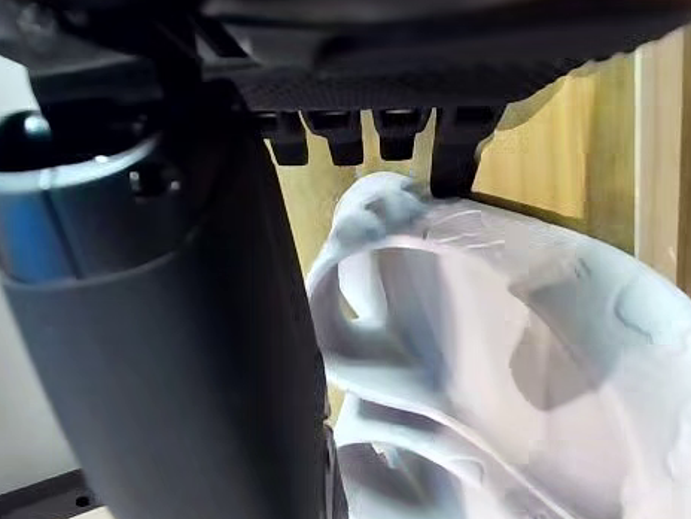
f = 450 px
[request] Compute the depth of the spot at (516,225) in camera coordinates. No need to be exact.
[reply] ~13 cm
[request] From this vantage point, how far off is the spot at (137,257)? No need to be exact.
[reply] ~5 cm
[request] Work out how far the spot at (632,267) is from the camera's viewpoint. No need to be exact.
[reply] ~11 cm
